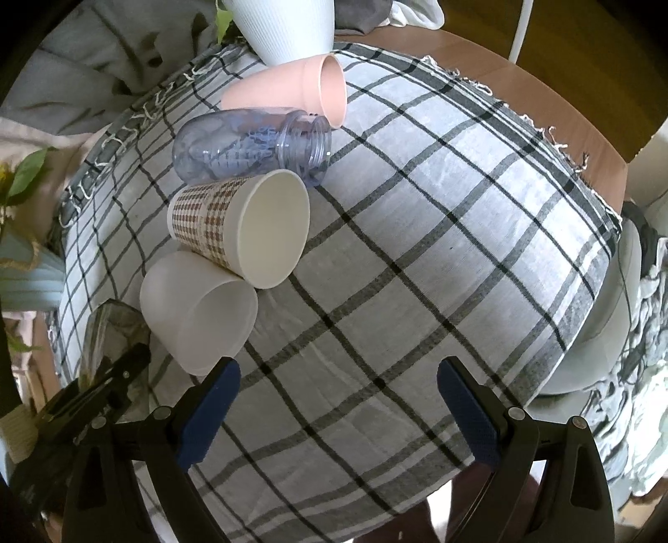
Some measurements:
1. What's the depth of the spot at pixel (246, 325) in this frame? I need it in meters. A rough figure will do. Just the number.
0.17
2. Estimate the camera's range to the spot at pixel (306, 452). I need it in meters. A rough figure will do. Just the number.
0.15
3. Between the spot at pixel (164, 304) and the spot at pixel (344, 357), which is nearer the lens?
spot at pixel (164, 304)
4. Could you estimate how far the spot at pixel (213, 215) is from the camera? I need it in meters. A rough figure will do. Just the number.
0.13
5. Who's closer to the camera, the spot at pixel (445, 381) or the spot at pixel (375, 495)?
spot at pixel (445, 381)
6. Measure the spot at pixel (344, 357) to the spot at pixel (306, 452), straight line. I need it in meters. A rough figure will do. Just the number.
0.07
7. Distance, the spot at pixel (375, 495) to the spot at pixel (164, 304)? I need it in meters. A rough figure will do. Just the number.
0.19
